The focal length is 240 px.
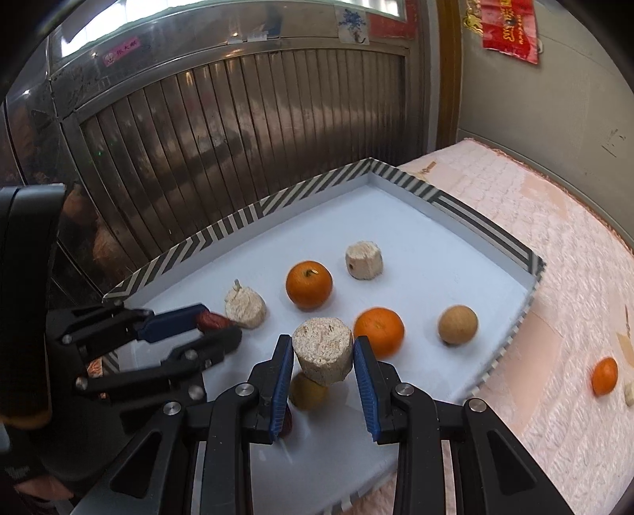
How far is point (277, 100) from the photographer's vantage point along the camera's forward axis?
284mm

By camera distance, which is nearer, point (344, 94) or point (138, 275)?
point (138, 275)

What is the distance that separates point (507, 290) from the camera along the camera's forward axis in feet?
0.540

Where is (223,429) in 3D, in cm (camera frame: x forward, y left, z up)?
(5.7, 2.7, -4.3)

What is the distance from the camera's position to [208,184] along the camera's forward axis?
300 mm

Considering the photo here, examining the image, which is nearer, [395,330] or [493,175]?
[395,330]

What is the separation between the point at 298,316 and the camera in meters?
0.174

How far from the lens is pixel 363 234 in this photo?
0.222 m

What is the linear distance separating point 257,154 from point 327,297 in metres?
0.273

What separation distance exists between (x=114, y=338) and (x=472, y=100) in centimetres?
85.0

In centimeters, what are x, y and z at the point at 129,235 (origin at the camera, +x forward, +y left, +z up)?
(25.1, 25.3, 6.1)

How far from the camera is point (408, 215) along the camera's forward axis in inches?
9.27

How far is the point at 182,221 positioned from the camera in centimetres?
30.4

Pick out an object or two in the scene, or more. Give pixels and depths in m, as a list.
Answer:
- tan round fruit (458,324): 0.131 m
- pale beige cylindrical chunk (323,349): 0.112 m
- ribbed metal shutter (238,151): 0.300 m

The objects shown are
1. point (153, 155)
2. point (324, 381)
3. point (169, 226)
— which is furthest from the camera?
point (169, 226)

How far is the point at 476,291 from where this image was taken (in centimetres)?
16.9

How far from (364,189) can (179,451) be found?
288mm

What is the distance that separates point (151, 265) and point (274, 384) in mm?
173
